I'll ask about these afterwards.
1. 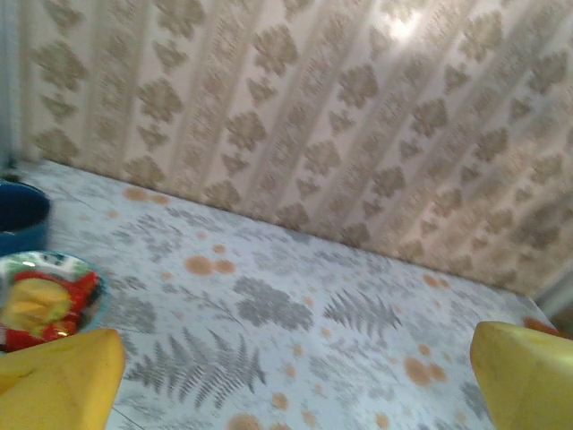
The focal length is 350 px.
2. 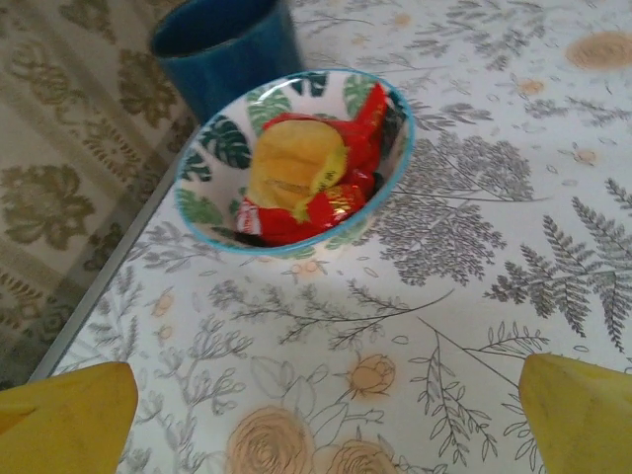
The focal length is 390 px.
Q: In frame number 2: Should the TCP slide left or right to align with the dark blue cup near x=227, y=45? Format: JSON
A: {"result": "left"}
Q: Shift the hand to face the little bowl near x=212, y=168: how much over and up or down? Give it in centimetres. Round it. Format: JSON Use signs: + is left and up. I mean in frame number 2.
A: {"left_cm": 6, "up_cm": 1}
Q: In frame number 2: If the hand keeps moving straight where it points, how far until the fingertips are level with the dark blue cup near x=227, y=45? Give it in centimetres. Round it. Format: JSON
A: {"result_cm": 16}
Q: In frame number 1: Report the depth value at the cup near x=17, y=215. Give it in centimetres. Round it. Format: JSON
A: {"result_cm": 39}
